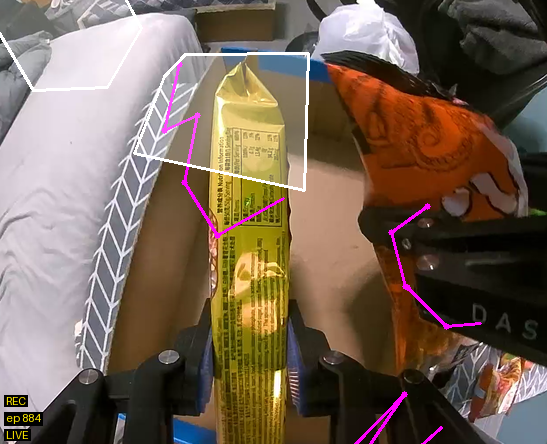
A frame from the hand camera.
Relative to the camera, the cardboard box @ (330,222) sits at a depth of 27 cm.
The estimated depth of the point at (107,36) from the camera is 72 cm.
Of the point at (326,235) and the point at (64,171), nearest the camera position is the point at (326,235).
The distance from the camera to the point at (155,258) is 18 cm.
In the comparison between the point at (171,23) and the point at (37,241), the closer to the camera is the point at (37,241).
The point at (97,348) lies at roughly 22 cm from the camera.
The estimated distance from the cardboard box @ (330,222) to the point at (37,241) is 71 cm.
